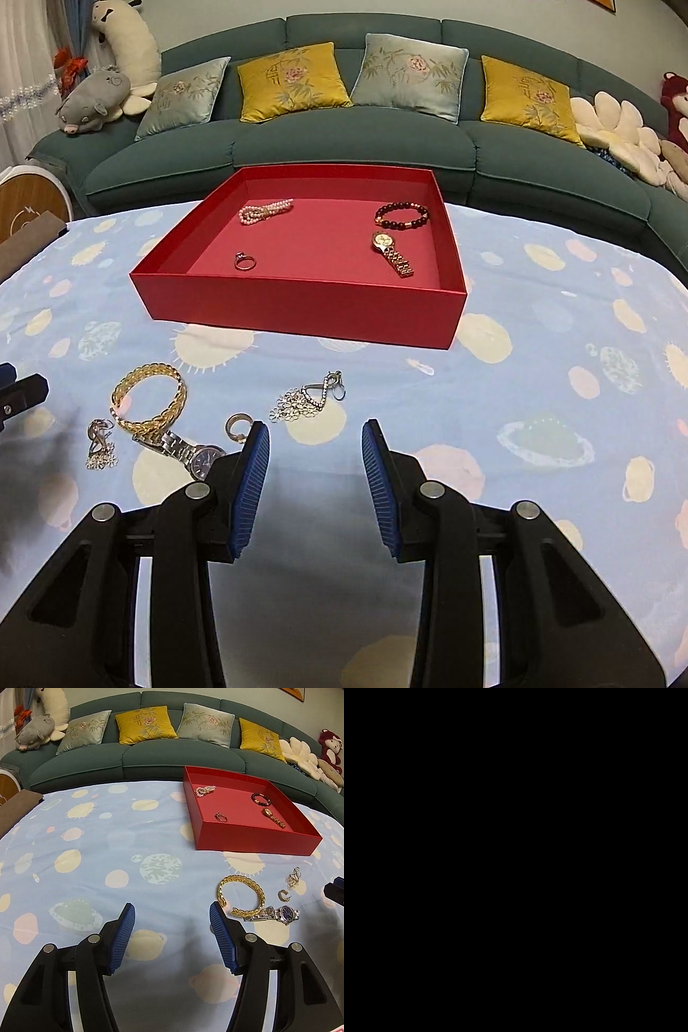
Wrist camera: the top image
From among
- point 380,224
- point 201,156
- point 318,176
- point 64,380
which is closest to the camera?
point 64,380

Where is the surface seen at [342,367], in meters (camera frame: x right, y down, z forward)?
(-0.001, 0.015, 0.209)

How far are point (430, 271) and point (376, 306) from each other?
0.11m

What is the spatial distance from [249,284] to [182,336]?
3.03 inches

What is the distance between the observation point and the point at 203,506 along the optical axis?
0.07 meters

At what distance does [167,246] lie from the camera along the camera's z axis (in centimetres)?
24.7

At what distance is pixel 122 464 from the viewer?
15.7cm

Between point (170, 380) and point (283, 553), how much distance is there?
137 mm

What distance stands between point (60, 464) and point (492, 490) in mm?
275

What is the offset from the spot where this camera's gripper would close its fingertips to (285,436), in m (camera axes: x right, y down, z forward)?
(-0.022, 0.016, 0.047)

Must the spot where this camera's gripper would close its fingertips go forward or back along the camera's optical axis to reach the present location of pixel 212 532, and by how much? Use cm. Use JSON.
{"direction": "back", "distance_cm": 6.9}

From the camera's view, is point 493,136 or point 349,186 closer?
point 349,186

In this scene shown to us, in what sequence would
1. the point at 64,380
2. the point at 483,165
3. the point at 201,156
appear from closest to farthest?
the point at 64,380
the point at 483,165
the point at 201,156

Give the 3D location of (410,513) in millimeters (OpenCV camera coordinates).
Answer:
(18, 42, 73)

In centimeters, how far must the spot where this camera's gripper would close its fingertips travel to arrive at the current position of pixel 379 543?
6.7

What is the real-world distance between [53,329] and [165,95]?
138.6 cm

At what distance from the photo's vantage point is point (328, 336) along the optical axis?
0.23m

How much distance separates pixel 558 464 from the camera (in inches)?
6.15

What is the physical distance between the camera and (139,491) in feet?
0.48

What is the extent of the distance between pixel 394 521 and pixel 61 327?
353 millimetres

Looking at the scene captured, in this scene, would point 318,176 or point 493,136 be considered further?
point 493,136

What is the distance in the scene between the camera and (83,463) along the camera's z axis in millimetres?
153

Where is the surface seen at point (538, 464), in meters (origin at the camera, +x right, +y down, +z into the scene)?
(0.116, 0.070, 0.157)

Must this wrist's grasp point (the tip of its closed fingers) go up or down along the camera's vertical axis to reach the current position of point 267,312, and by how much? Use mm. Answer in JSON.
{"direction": "up", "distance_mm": 58}

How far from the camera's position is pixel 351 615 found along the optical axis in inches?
4.36

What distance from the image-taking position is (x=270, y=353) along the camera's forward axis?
21.7 cm

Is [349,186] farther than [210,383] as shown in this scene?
Yes
